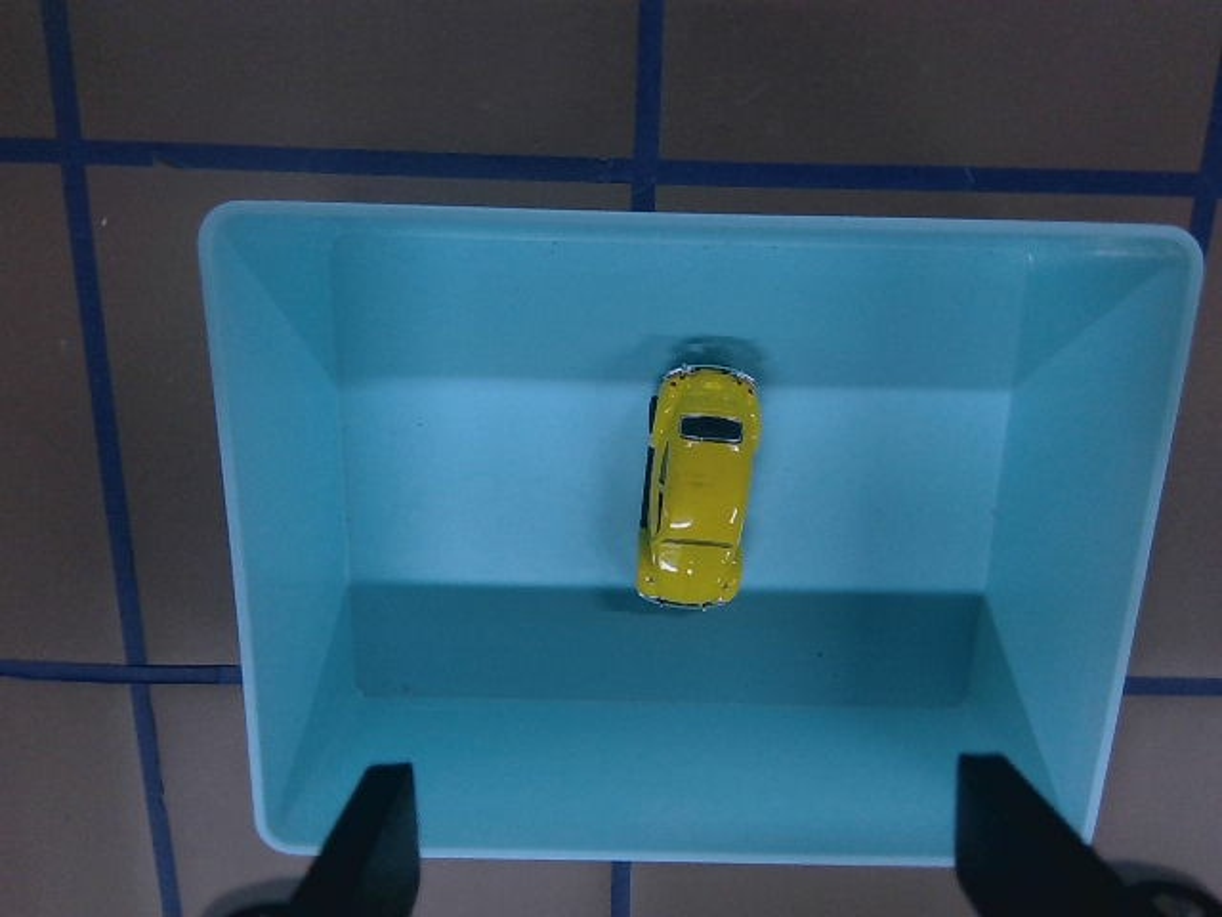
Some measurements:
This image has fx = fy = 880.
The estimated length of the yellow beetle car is 10.8 centimetres.
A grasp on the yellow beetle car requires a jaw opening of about 4.5 centimetres.
